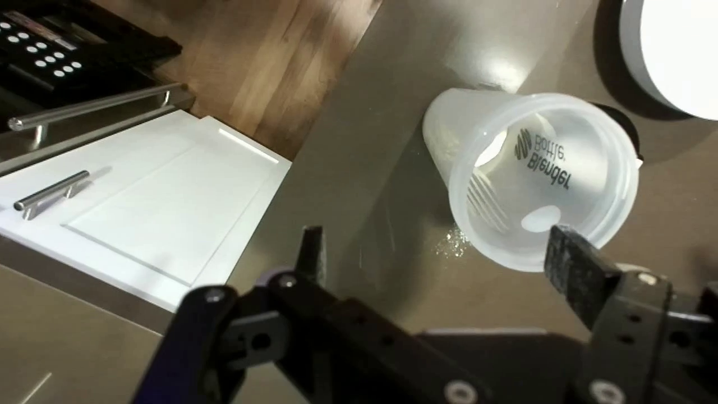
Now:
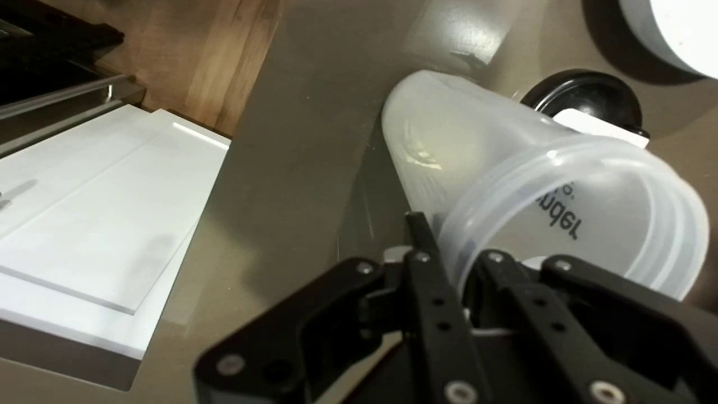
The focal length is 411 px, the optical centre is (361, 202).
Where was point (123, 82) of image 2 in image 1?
[177, 90]
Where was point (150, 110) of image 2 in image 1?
[198, 116]
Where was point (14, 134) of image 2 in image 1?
[92, 126]
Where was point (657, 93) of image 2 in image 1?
[652, 125]
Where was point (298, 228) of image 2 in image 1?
[348, 214]
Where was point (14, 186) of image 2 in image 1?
[94, 169]
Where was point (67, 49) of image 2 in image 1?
[134, 57]
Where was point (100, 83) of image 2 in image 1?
[161, 88]
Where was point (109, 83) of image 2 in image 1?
[167, 89]
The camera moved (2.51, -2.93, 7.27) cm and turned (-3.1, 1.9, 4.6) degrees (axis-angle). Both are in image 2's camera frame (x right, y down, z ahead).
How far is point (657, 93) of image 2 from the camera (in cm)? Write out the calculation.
Same point in image 1: (652, 125)
Lens distortion: small
Corrected for the turn = (652, 125) rotated by (3.1, -1.9, -4.6) degrees = (628, 81)
Disparity in x = 628 - 657 = -29 px
Pixels from centre = 628 - 361 = 267 px
Depth = (focal length × move right - pixels from centre × move ahead) / disparity = (411 × 2.51 - 267 × 7.27) / (-29) = (1031.61 - 1941.09) / (-29) = -909.48 / (-29) = 31.4 cm
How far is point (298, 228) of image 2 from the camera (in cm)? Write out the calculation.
Same point in image 1: (348, 214)
Lens distortion: small
Corrected for the turn = (348, 214) rotated by (3.1, -1.9, -4.6) degrees = (334, 193)
Disparity in x = 334 - 298 = 36 px
Pixels from centre = 334 - 361 = -27 px
Depth = (focal length × move right - pixels from centre × move ahead) / disparity = (411 × 2.51 - (-27) × 7.27) / 36 = (1031.61 - (-196.29)) / 36 = 1227.9 / 36 = 34.1 cm
